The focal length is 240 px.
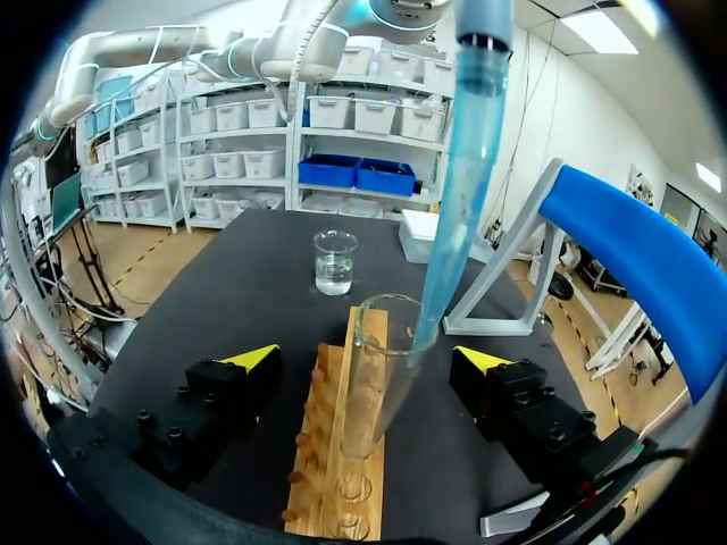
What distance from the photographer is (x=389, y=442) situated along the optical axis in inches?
7.45

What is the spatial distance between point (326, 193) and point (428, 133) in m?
1.04

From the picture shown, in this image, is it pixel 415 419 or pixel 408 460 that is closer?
pixel 408 460

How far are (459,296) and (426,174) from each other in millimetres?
1983

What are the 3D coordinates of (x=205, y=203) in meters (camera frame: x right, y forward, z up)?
(-1.527, 1.813, 0.573)

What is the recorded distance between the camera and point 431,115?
1332 millimetres

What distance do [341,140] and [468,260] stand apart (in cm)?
192.2

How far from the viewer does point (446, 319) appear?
33.2 cm

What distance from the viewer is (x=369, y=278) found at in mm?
418

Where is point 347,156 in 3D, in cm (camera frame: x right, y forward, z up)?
(-19.7, 204.5, 100.3)

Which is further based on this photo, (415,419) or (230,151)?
(230,151)

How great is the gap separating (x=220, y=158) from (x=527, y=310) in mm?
2146

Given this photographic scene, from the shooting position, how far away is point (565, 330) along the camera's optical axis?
4.585ft

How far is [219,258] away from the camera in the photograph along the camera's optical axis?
408 mm

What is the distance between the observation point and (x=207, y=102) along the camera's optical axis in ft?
5.26

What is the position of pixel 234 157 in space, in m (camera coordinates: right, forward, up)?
(-1.073, 1.567, 0.865)

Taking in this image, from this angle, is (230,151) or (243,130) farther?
(230,151)

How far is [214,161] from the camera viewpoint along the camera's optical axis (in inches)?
62.31

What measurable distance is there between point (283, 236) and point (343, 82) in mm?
1527

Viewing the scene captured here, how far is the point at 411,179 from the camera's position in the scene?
5.244ft

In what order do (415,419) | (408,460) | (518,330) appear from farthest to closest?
(518,330)
(415,419)
(408,460)

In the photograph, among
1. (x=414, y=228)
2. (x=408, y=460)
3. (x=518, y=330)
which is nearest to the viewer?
(x=408, y=460)

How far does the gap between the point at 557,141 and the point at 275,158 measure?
9.476ft
